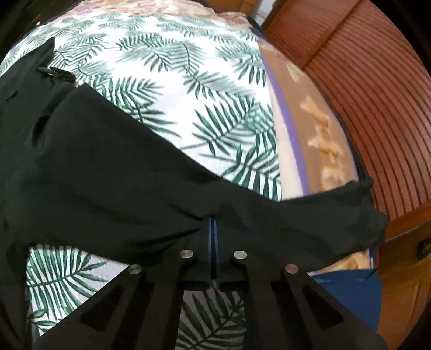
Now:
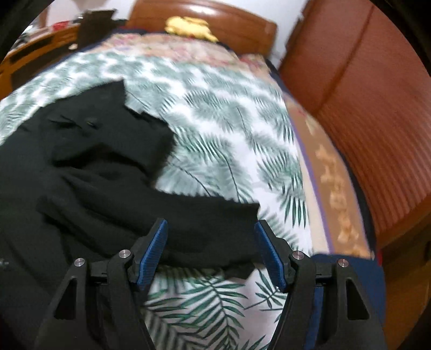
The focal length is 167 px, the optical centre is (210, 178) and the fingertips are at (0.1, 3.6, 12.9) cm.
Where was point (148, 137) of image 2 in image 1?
[38, 102]
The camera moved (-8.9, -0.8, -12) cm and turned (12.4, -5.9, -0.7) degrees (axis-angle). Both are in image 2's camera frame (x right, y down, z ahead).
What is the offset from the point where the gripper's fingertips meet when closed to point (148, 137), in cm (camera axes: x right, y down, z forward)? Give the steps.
In image 1: (38, 102)
Lens distortion: too large to triangulate
Depth by eye ≈ 25.9 cm
Right of the camera ≈ -10.5 cm
Down from the camera ≈ -6.8 cm
Offset = (right, down, depth) − fingertips = (-10.5, -6.8, 25.9) − (0.1, 3.6, 12.9) = (-10.6, -10.4, 13.0) cm
Between the fingers? no
